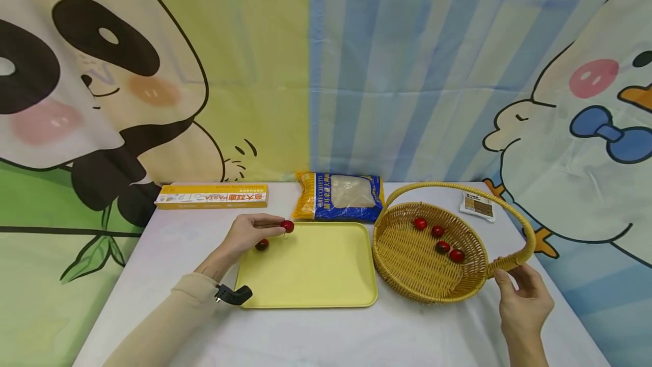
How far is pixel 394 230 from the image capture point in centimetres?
62.7

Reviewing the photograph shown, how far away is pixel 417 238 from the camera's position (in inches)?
24.40

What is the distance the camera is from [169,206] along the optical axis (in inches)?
24.54

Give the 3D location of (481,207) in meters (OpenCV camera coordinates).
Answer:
(0.455, 0.076, 0.709)

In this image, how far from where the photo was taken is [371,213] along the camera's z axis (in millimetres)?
638

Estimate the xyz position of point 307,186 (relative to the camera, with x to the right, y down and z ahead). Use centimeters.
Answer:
(-5.8, 0.8, 67.1)

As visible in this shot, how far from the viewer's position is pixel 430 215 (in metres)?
0.622

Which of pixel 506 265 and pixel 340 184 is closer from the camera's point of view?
pixel 506 265

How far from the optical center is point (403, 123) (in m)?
0.591

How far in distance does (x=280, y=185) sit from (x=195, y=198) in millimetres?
226

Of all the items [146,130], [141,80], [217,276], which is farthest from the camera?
[146,130]

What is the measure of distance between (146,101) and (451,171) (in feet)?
2.707

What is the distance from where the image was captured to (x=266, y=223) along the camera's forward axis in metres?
0.521

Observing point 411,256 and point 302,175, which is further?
point 302,175

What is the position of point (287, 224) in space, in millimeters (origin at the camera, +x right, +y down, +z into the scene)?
(-93, 102, 539)

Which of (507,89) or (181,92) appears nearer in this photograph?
(181,92)

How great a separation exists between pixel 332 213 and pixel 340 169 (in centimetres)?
15.8

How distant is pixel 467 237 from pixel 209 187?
0.679 metres

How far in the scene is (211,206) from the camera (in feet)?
2.088

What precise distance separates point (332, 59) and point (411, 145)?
33.2 centimetres

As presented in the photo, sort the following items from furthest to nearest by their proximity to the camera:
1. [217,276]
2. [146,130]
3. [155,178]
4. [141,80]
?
[155,178] → [146,130] → [141,80] → [217,276]

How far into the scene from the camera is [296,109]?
562 millimetres

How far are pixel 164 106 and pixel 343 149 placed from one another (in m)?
0.419
